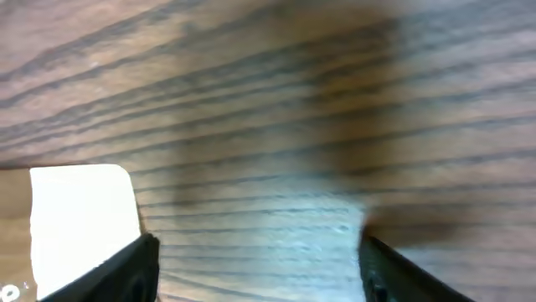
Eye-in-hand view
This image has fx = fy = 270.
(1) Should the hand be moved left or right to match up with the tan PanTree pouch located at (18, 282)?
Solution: It's left for the tan PanTree pouch located at (18, 282).
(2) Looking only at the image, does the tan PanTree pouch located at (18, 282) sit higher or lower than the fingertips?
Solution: In the image, the tan PanTree pouch located at (18, 282) appears lower than the fingertips.
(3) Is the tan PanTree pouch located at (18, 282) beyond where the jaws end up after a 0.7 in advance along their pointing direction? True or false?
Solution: false
